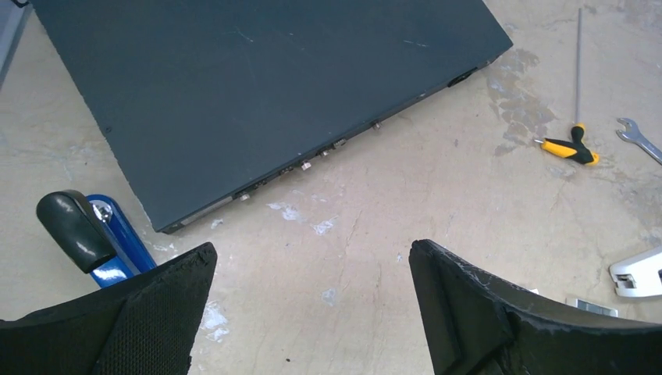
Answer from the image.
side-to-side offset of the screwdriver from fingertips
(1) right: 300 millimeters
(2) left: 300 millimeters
(1)
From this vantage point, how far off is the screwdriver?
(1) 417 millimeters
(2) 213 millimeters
(1)
